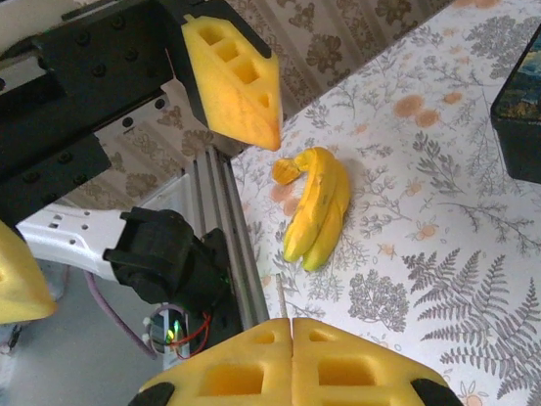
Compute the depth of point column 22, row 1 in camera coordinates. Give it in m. Roughly 0.145 m.
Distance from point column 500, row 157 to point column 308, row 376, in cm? Roughly 39.1 cm.
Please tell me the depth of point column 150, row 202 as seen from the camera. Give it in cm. Roughly 74.2 cm.
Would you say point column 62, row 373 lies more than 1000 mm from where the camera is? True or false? False.
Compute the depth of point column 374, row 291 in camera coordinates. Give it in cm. Roughly 37.5 cm.
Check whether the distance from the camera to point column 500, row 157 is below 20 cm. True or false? False.
